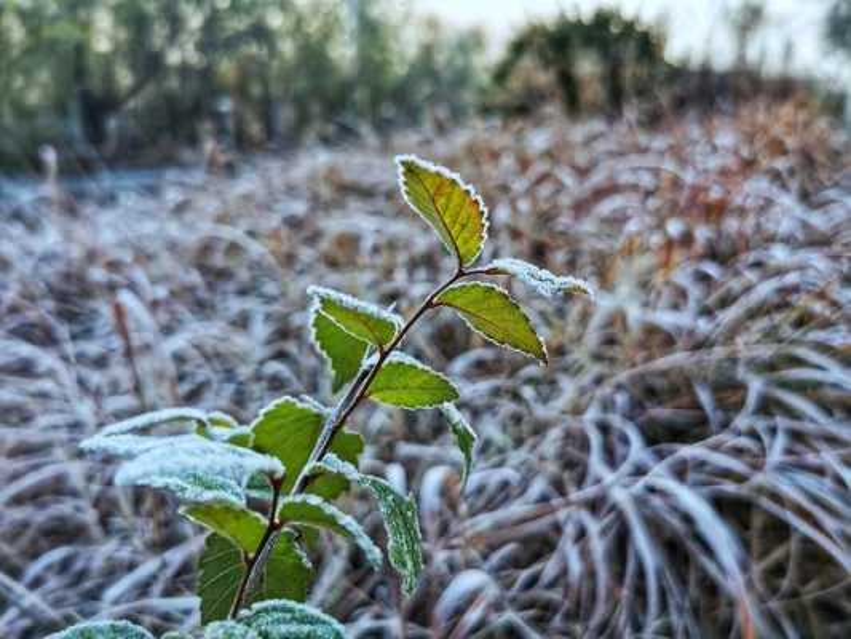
Between the small sprout at pixel (x=320, y=438) and the yellow-green leaf at pixel (x=444, y=205), how far is it? (in cm) Round it.

About 8 cm.

Based on this photo, what's the distance between pixel (x=489, y=315) and the plant stem at pixel (x=332, y=430)? (in cm) Round it.

Around 6 cm, point to point.

Tell me the distance from the camera to pixel (x=470, y=213). (in cm) Round it.

The camera is 37 cm from pixel (x=470, y=213).

Checking: how far is the plant stem at pixel (x=332, y=430) from my camera right now? (in cm) Round it.

38 cm from the camera.

